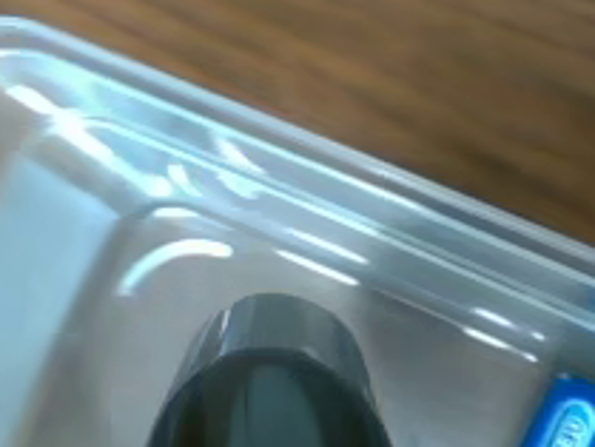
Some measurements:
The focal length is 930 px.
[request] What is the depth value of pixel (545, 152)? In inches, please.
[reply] 9.5 in
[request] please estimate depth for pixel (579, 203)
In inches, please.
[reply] 9.4 in
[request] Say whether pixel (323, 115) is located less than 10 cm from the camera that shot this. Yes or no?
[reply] no
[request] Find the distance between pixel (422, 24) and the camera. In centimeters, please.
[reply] 25.3 cm
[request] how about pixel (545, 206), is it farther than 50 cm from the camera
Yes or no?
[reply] no
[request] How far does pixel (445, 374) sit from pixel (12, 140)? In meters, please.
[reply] 0.120 m
